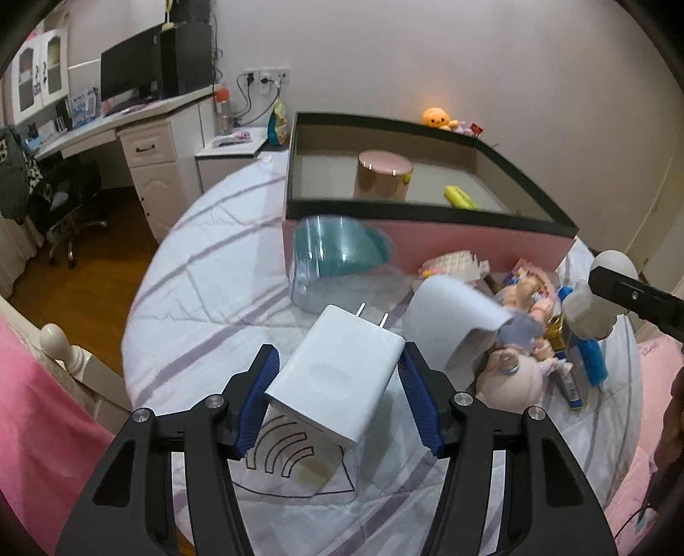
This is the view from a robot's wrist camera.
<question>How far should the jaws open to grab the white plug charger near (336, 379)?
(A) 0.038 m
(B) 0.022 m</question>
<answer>(A) 0.038 m</answer>
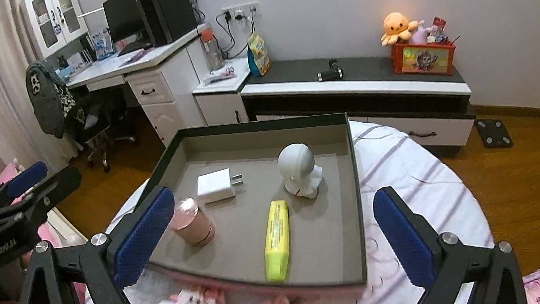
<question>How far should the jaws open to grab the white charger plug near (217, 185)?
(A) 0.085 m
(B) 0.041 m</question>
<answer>(B) 0.041 m</answer>
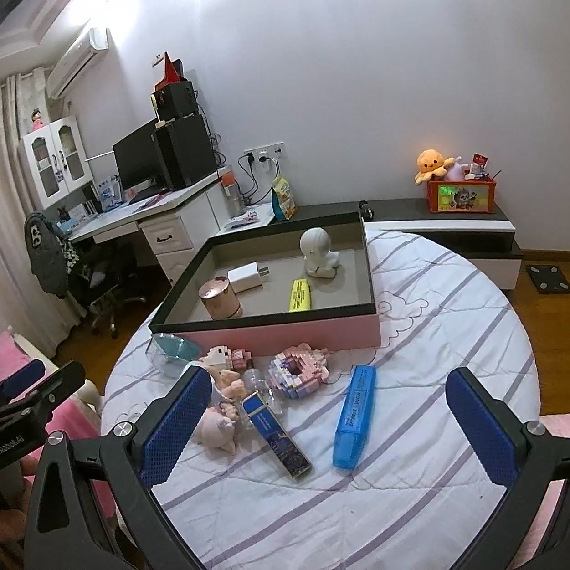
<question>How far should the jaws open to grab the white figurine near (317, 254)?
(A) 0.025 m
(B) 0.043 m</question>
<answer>(B) 0.043 m</answer>
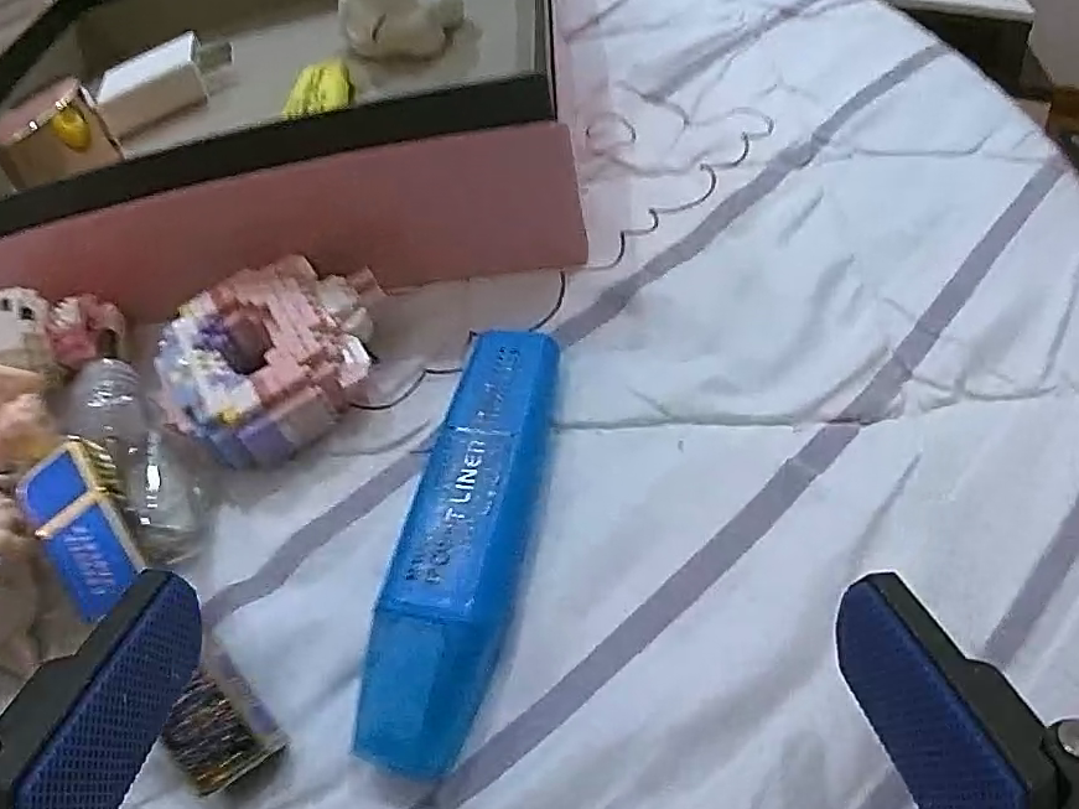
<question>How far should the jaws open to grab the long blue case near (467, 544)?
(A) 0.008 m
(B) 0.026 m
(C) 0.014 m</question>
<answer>(B) 0.026 m</answer>
